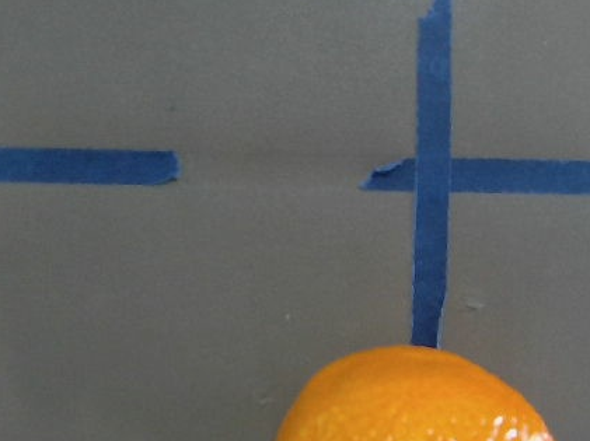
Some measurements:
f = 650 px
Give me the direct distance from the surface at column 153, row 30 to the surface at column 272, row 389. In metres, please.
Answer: The distance is about 0.107 metres.
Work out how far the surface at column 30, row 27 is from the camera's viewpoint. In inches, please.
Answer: About 7.4 inches from the camera.
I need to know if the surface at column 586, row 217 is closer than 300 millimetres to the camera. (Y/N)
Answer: Y
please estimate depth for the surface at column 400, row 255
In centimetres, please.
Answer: The depth is 18.3 centimetres.
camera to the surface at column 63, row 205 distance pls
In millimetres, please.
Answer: 187 millimetres or so.
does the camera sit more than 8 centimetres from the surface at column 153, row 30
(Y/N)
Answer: Y
